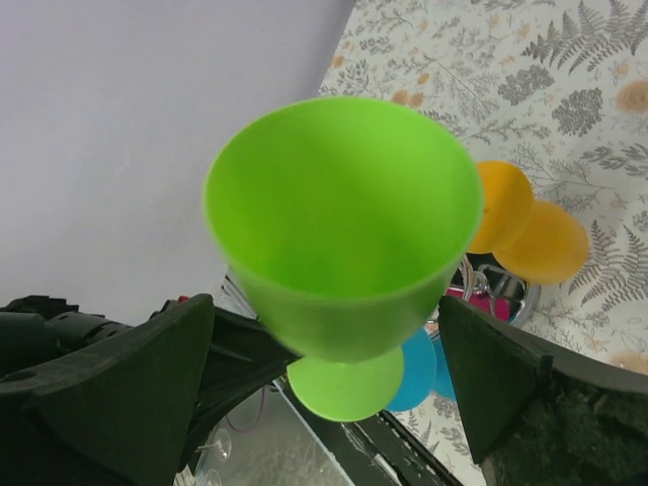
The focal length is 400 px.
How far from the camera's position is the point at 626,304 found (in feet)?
1.41

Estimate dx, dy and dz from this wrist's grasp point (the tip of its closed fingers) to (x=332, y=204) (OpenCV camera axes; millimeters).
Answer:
(3, -37, 23)

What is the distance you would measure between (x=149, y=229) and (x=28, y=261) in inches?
8.85

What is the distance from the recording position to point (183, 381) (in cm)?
11.7

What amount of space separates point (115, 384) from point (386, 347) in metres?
0.09

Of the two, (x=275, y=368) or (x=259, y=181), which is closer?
(x=259, y=181)

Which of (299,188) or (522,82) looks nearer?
(299,188)

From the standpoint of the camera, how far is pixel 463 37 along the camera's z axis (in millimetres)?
641

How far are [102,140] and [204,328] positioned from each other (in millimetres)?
750

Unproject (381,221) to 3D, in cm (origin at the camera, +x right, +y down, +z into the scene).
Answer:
(2.3, -1.2, 17.4)

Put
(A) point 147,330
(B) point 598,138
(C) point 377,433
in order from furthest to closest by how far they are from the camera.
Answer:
1. (C) point 377,433
2. (B) point 598,138
3. (A) point 147,330

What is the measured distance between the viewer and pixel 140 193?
0.82 m

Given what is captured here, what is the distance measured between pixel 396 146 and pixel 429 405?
1.693 feet

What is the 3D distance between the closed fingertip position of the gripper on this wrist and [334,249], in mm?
41

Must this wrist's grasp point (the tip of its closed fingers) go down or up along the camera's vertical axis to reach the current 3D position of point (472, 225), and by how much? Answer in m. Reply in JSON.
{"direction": "up", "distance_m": 0.025}

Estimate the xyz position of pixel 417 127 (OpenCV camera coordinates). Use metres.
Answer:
(0.031, -0.041, 0.136)

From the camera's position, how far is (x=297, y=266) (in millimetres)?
183

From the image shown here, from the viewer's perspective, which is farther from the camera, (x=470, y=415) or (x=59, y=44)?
(x=59, y=44)

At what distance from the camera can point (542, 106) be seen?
53.1 cm

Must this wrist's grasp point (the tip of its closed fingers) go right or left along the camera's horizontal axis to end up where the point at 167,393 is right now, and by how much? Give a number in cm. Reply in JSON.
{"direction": "left", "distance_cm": 4.2}

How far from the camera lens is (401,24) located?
0.74 meters

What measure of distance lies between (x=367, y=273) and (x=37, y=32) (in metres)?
0.74

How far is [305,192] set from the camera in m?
0.17

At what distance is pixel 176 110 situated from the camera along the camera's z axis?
0.79 metres

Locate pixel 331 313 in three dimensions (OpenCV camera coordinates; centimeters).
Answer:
(0.1, 1.9, 11.2)

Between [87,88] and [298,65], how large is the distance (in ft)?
1.43

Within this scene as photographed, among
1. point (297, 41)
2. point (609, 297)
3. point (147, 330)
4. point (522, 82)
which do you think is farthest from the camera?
point (297, 41)
